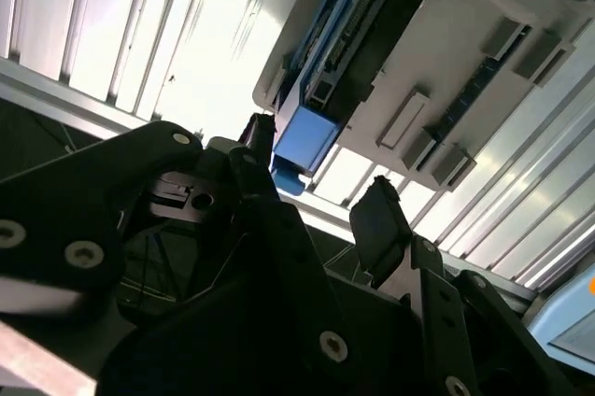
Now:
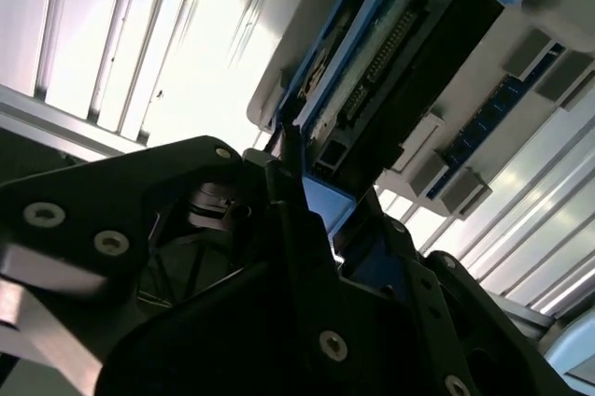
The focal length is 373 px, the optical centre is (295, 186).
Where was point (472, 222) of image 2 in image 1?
[460, 194]
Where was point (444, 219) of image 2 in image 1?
[434, 193]
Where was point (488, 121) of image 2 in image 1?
[468, 98]
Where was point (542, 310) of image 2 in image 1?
[526, 284]
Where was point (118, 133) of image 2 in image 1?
[133, 114]
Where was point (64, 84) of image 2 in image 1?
[87, 70]
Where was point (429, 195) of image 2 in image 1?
[418, 168]
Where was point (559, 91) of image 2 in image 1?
[532, 69]
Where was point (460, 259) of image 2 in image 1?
[449, 232]
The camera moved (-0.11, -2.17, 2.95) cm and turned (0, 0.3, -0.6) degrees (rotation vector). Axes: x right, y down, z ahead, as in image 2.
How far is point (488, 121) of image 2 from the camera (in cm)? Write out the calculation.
Match in image 1: (468, 98)
Lens distortion: small
With the camera's turn undone = (468, 98) rotated by (0, -0.3, 0.6) degrees = (467, 100)
Parallax in x = 467 - 488 = -21 px
Pixels from centre = 467 - 295 = 172 px
Depth = (focal length * move right - pixels from centre * move ahead) / parallax = (373 * (-0.11) - 172 * 2.95) / (-21) = (-41.03 - 507.4) / (-21) = -548.43 / (-21) = 26.1 cm
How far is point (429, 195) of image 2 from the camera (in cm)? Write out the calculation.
Match in image 1: (418, 168)
Lens distortion: small
With the camera's turn undone = (418, 168) rotated by (0, -0.3, 0.6) degrees = (416, 169)
Parallax in y = 169 - 195 = -26 px
Pixels from centre = 169 - 186 = -17 px
Depth = (focal length * move down - pixels from centre * move ahead) / parallax = (373 * (-2.17) - (-17) * 2.95) / (-26) = (-809.41 - (-50.15)) / (-26) = -759.26 / (-26) = 29.2 cm
